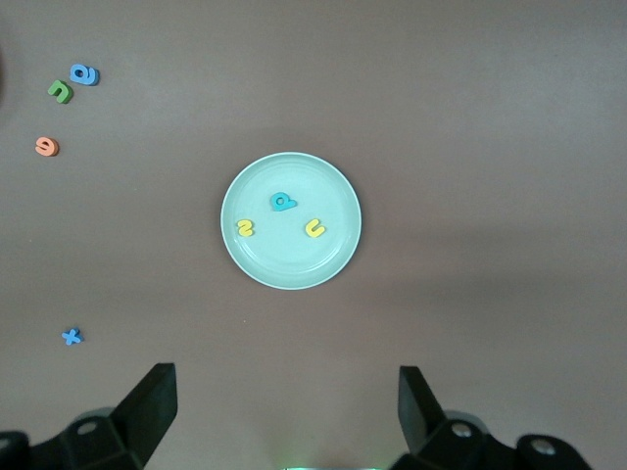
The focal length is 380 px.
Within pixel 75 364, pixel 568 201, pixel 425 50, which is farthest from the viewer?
pixel 75 364

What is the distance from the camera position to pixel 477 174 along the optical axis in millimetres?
546

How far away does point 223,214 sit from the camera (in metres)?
0.538

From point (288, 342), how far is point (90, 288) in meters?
0.322

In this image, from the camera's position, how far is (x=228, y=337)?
1.994 ft

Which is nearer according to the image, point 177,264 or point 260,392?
point 177,264

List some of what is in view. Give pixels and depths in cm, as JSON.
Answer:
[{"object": "green plate", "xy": [290, 265], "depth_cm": 57.3}]

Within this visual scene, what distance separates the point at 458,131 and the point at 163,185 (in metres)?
0.432

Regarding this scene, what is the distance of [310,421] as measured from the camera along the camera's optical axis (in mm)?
642

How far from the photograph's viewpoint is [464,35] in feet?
1.655

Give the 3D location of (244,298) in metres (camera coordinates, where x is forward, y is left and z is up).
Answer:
(0.592, 0.112, -0.096)

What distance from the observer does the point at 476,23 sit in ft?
1.644

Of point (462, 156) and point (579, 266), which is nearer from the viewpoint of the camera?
point (462, 156)

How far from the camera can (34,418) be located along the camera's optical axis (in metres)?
0.645

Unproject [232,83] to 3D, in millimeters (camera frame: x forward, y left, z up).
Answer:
(521, 115, 211)

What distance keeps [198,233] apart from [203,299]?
4.15 inches

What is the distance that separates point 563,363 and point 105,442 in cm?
70.5

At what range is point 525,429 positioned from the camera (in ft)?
2.103
